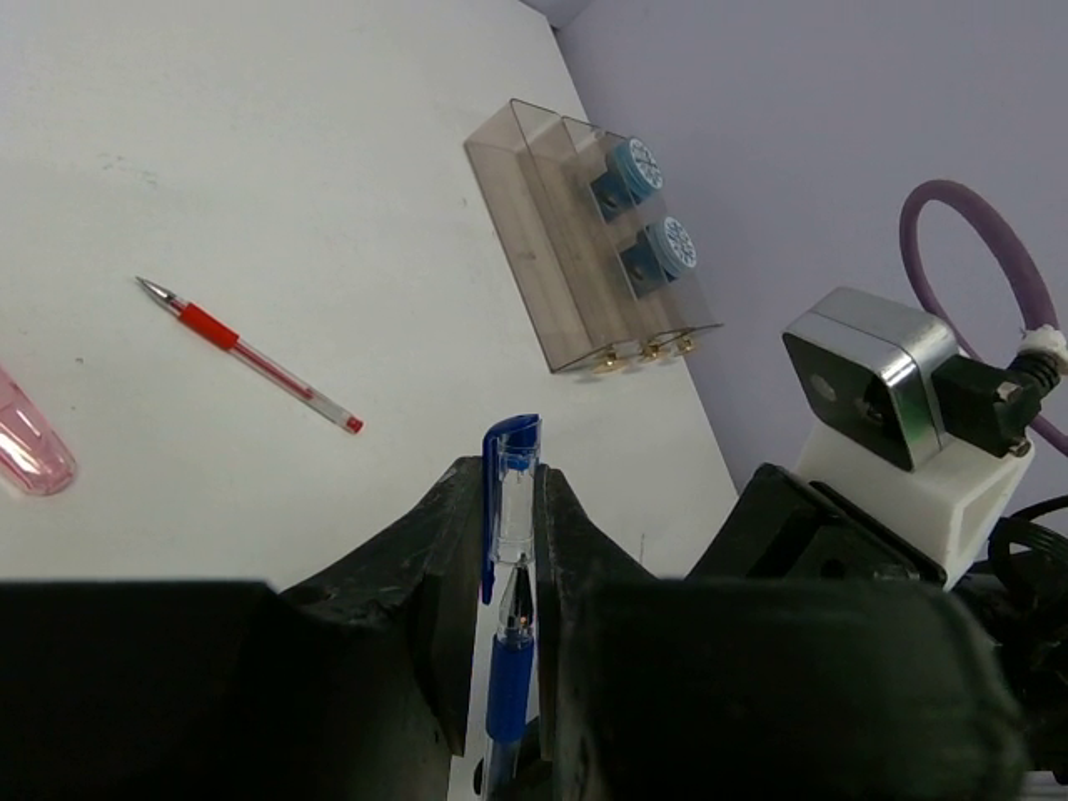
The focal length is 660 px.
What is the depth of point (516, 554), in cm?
15.1
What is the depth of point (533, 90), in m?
0.71
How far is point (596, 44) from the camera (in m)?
0.82
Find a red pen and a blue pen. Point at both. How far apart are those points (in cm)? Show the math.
Red pen: at (187, 312), depth ≈ 32.8 cm
Blue pen: at (513, 643), depth ≈ 15.9 cm
Offset in the image plane ≈ 19.9 cm
Depth offset = 32.8 - 15.9 = 16.9 cm
Distance = √(offset in the image plane² + depth offset²) = √(19.9² + 16.9²) = 26.1 cm
